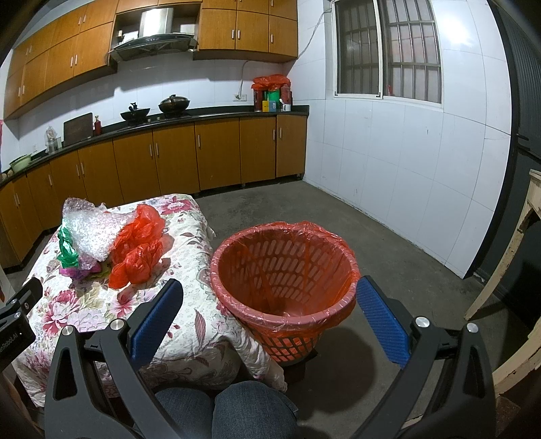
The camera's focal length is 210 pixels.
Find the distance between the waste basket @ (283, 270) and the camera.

about 22 inches

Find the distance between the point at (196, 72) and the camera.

about 71 inches

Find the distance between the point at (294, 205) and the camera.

about 71 inches

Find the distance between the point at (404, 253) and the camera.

about 46 inches

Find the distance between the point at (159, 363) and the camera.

about 8 inches

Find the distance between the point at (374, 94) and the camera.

about 56 inches

